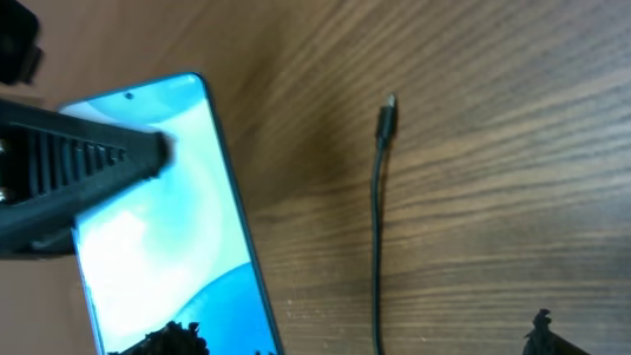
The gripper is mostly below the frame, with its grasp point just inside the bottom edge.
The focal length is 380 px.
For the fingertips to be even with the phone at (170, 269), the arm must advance 7.5 cm.
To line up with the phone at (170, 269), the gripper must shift left.
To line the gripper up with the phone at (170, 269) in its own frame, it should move 8.9 cm left and 2.7 cm down.
